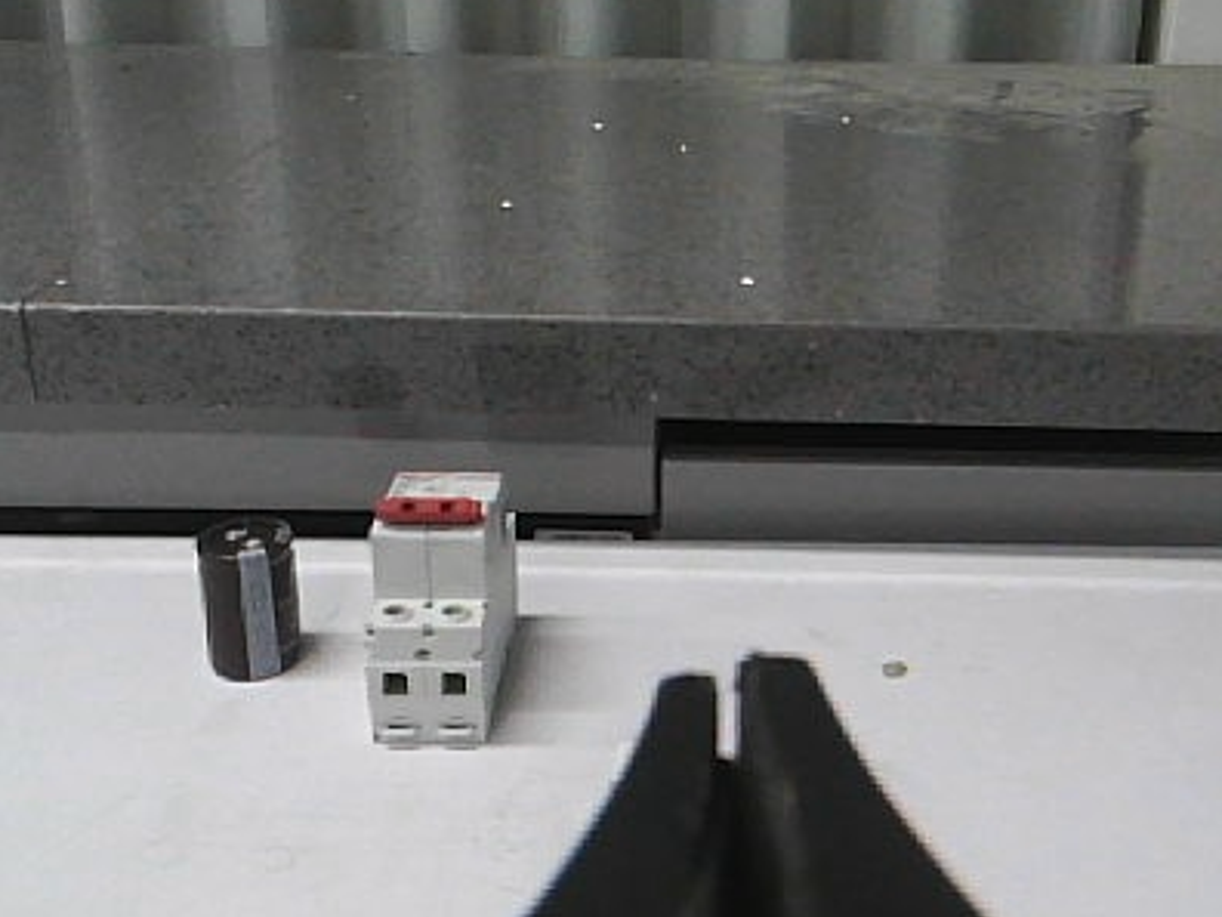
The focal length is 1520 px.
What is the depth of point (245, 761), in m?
0.451
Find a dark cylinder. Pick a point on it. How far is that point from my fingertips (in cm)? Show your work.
Where the fingertips would meet: pixel (763, 785), depth: about 11.7 cm
Dark cylinder: pixel (245, 551), depth: about 47.6 cm
Forward = object depth - fingertip depth = 47.6 - 11.7 = 35.9 cm
Right of the fingertips: about -15.3 cm
Down from the fingertips: about 2.5 cm
Total distance = sqrt(forward^2 + right^2 + down^2) = sqrt(35.9^2 + (-15.3)^2 + 2.5^2) = 39.1 cm
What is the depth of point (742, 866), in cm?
9.0
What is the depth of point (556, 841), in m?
0.419
